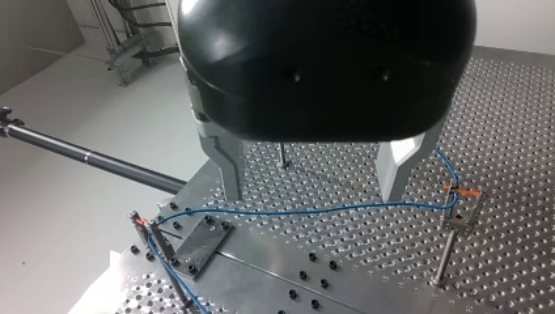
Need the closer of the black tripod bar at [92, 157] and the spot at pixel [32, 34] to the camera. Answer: The black tripod bar at [92, 157], by the look of it.
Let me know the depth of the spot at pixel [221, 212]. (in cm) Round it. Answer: Estimated at 62 cm.
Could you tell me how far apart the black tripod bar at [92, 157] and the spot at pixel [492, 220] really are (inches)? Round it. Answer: roughly 28 in
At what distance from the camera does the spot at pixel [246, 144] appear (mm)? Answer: Looks like 733 mm.
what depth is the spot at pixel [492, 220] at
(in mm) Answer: 562 mm, roughly.
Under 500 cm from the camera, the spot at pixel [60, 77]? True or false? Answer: true
